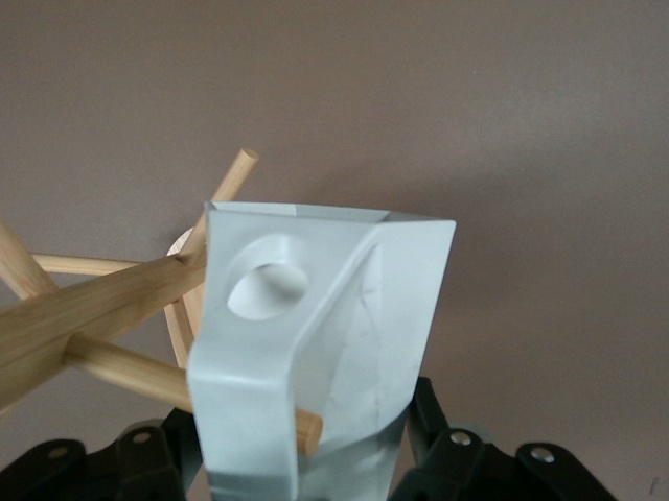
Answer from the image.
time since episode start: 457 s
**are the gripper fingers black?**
yes, they're black

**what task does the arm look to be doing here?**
hanging or removing a mug on a rack

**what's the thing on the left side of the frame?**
a wooden rack with pegs

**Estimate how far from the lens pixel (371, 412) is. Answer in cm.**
about 13.1 centimetres

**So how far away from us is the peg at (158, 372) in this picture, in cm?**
about 11.1 centimetres

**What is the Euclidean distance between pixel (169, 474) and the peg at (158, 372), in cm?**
about 2.9 centimetres

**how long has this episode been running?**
It's been running for 457 s.

